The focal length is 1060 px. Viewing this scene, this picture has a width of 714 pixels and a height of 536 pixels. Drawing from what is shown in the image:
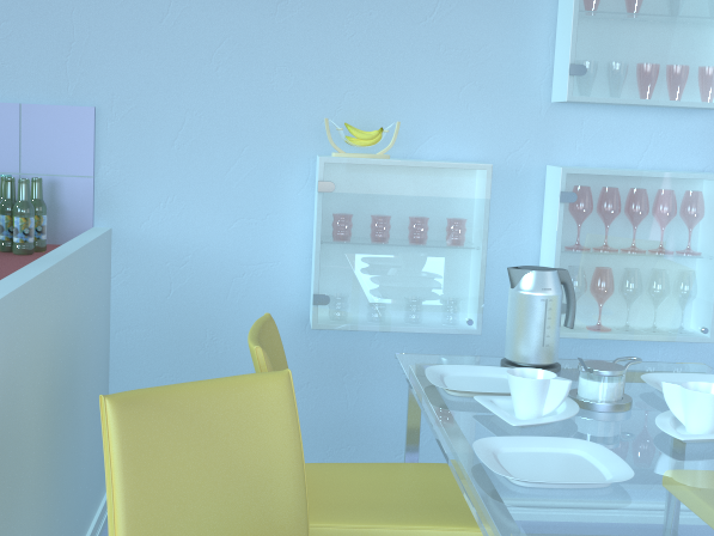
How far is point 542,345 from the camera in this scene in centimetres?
230

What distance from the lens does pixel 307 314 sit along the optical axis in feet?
9.61

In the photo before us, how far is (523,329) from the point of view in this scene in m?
2.30

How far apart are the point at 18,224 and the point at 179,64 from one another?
0.61 metres

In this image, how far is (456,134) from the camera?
2891 mm

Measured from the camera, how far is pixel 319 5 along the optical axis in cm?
282

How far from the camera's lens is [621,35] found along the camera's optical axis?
8.95ft

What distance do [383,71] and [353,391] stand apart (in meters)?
0.89

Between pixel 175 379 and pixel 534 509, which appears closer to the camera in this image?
pixel 534 509

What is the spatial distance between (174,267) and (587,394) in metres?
1.29

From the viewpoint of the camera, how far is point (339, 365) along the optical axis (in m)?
2.95

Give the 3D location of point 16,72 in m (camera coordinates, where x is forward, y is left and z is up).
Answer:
(2.78, 0.90, 0.52)

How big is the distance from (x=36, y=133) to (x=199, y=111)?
432mm

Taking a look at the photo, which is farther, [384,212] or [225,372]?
[225,372]

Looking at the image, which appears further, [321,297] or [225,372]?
[225,372]

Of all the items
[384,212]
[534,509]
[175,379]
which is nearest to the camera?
[534,509]

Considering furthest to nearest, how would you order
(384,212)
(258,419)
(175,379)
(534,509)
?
(175,379) → (384,212) → (258,419) → (534,509)

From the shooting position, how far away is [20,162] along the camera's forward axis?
2.80 m

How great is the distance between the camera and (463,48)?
9.39 ft

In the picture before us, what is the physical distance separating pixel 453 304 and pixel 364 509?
874mm

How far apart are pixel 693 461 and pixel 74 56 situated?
188 cm

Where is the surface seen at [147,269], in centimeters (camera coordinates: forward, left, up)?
(288, 57, 0)

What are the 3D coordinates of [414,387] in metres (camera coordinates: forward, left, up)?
(2.13, -0.11, -0.24)
